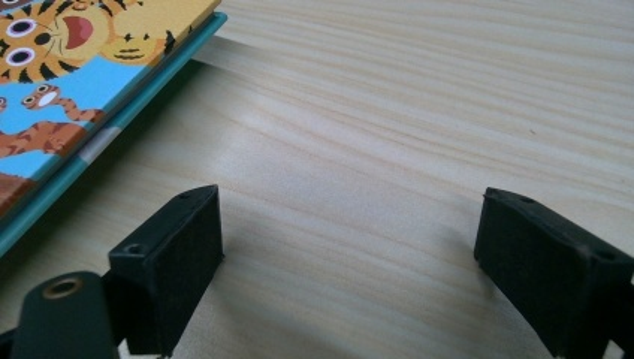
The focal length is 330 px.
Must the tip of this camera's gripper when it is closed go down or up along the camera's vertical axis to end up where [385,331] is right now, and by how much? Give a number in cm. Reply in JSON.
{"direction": "down", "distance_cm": 3.6}

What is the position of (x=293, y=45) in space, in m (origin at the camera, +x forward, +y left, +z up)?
(0.149, 0.010, 0.061)

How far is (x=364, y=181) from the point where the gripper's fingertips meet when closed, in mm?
10

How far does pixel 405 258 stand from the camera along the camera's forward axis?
101mm

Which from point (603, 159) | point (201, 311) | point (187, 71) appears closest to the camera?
point (201, 311)

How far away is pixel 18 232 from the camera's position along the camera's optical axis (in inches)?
3.19

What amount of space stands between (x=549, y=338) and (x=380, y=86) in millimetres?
103

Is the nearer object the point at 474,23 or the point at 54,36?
the point at 54,36

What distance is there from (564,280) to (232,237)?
0.281 feet

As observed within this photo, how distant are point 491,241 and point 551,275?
0.061ft

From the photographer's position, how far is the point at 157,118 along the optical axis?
128 millimetres

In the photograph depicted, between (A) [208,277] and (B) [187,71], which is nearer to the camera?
(A) [208,277]

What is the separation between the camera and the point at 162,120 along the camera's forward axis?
12.7 centimetres

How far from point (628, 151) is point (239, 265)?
0.145m

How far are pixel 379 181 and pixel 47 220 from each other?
112 millimetres

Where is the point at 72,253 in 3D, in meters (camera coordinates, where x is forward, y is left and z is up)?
(0.101, 0.077, -0.023)

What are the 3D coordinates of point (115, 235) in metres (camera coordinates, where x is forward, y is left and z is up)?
(0.104, 0.065, -0.018)

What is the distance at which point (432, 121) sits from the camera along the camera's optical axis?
127mm

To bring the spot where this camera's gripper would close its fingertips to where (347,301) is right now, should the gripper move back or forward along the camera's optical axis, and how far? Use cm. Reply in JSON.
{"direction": "back", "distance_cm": 1.8}

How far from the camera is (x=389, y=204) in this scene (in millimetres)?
110

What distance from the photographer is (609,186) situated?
11.2 cm

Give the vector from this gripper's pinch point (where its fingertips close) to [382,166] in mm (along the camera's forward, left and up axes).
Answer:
(4, -15, 11)

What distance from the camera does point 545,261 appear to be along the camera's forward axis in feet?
0.218

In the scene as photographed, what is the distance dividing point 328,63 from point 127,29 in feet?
0.252

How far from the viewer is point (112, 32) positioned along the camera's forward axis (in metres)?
0.107

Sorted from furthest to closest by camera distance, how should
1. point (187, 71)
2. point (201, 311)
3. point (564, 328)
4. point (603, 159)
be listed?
1. point (187, 71)
2. point (603, 159)
3. point (201, 311)
4. point (564, 328)

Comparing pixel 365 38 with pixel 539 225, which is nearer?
pixel 539 225
